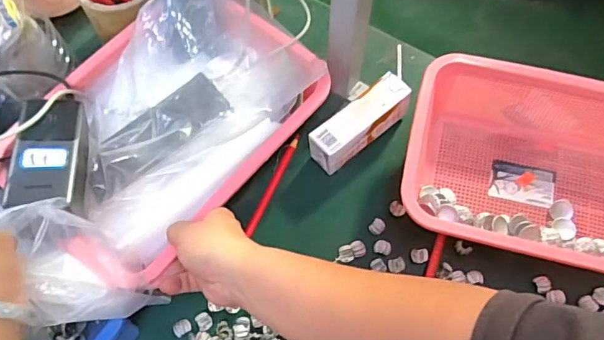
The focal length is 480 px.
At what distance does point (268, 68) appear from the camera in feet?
1.678

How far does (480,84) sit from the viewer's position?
1.667 feet

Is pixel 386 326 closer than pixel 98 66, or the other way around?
pixel 386 326

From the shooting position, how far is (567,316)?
246 millimetres

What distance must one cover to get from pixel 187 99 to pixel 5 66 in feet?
0.725

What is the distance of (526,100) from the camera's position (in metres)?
0.504

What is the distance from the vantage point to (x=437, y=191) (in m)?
0.498

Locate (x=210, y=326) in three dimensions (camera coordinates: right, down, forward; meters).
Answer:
(-0.090, 0.155, 0.466)

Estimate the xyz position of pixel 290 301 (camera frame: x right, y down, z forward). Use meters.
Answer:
(-0.008, 0.090, 0.321)

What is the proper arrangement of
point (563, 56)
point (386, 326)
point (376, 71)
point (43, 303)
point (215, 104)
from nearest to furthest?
point (386, 326), point (43, 303), point (215, 104), point (376, 71), point (563, 56)

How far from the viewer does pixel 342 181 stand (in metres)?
0.531

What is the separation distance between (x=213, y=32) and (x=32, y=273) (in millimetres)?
292

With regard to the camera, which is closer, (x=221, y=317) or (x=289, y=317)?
(x=289, y=317)

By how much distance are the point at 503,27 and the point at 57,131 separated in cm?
132.5

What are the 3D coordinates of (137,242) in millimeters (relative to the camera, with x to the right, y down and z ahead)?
(-154, 68, 446)

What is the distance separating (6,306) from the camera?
314 mm

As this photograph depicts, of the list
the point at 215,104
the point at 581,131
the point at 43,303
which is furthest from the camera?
the point at 581,131

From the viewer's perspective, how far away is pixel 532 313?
0.257 m

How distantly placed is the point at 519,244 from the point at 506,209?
0.081 m

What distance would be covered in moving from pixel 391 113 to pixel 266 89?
0.137 meters

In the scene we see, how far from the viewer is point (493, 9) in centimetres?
145.8

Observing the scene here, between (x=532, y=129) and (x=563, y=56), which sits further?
(x=563, y=56)

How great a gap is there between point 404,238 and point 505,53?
1.086 metres
